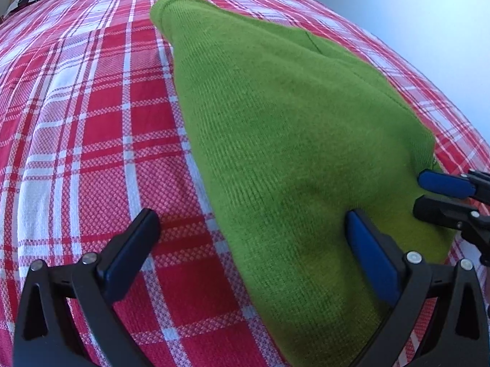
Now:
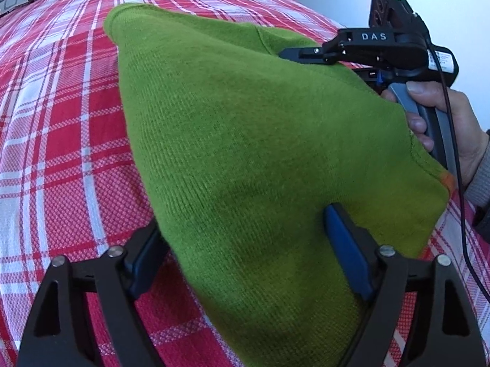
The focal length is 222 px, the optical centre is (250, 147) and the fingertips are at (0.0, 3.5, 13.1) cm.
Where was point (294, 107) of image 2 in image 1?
[346, 115]
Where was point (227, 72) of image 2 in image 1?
[288, 75]
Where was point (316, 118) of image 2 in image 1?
[364, 127]
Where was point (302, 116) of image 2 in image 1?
[353, 124]
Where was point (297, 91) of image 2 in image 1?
[349, 100]
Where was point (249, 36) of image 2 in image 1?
[300, 40]
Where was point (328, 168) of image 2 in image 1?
[372, 175]
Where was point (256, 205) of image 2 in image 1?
[315, 203]
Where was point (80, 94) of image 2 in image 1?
[120, 83]
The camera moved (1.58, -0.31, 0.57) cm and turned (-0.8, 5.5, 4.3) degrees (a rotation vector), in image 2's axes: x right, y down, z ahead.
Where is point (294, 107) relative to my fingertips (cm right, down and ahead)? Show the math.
Same point in image 1: (346, 115)
Lens distortion: too large to triangulate
Depth by eye ≈ 12.1 cm
Right of the camera = (x - centre x) * depth / focal length = (294 - 250) * 12.1 / 222 = 2.4 cm
Down from the camera = (y - centre y) * depth / focal length = (107 - 147) * 12.1 / 222 = -2.2 cm
Offset = (right, down, depth) - fingertips = (2.4, -2.2, 12.1) - (0.0, 3.5, 13.1) = (2.4, -5.7, -1.0) cm
Between the fingers? no
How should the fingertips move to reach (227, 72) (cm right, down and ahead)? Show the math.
Same point in image 1: (288, 75)
Lens distortion: too large to triangulate
Depth by eye ≈ 11.4 cm
Right of the camera = (x - centre x) * depth / focal length = (227 - 250) * 11.4 / 222 = -1.2 cm
Down from the camera = (y - centre y) * depth / focal length = (72 - 147) * 11.4 / 222 = -3.9 cm
Offset = (right, down, depth) - fingertips = (-1.2, -3.9, 11.4) - (0.0, 3.5, 13.1) = (-1.2, -7.4, -1.7) cm
Between the fingers? no
